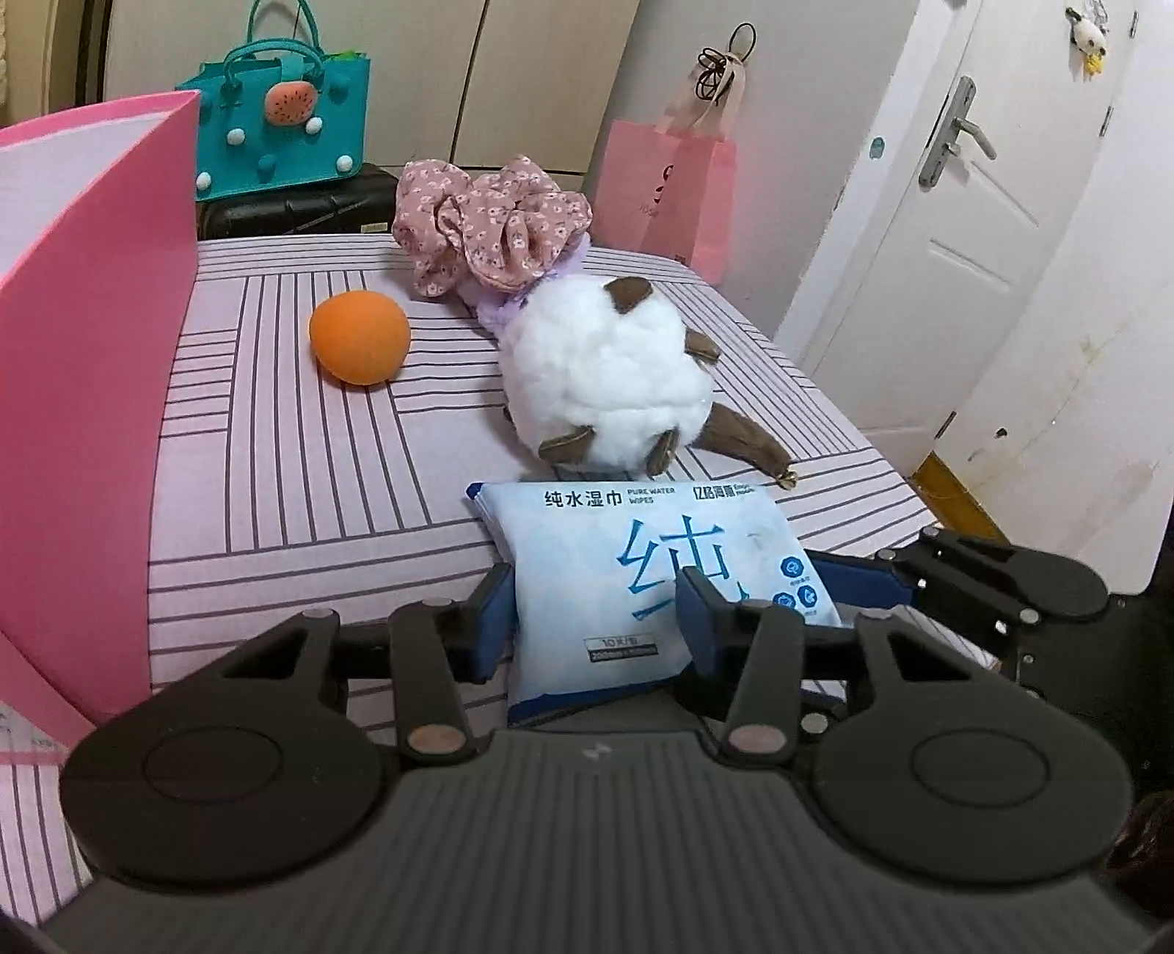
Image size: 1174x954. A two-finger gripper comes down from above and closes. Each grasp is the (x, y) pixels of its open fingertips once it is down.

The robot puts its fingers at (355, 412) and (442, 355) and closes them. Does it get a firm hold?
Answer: No

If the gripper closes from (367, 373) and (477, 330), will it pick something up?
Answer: No

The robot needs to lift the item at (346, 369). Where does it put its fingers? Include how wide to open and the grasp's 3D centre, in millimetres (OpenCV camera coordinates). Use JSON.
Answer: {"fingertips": [[265, 352], [453, 365]], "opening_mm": 87, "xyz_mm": [-102, -41, 220]}

